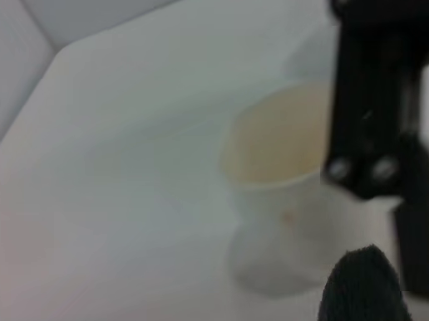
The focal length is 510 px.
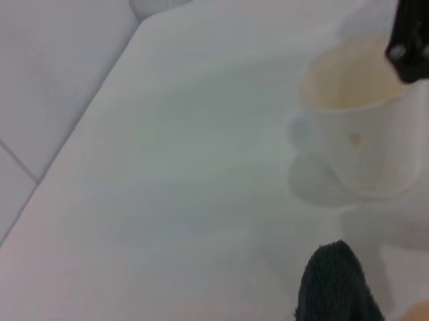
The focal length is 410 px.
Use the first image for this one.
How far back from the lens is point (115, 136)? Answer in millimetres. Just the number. 473
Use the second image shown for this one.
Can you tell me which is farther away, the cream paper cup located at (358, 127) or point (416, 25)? cream paper cup located at (358, 127)
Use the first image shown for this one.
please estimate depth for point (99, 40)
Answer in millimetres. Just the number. 689
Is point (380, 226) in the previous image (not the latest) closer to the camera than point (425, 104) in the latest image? Yep
